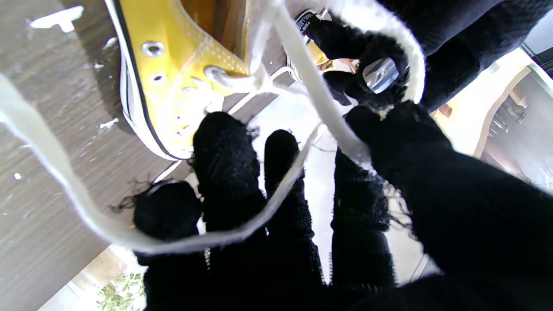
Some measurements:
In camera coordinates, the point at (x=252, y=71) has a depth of 108 millimeters.
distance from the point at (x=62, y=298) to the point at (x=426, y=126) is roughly 595 millimeters
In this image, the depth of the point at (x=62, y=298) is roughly 407 millimeters.
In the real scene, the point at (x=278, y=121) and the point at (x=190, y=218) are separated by 482 millimeters, point to point.
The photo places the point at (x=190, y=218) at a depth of 82 millimeters.
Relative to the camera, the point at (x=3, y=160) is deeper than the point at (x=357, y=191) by 29 millimeters.
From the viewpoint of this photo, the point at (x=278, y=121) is 549 millimeters away.
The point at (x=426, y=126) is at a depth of 73 millimeters.
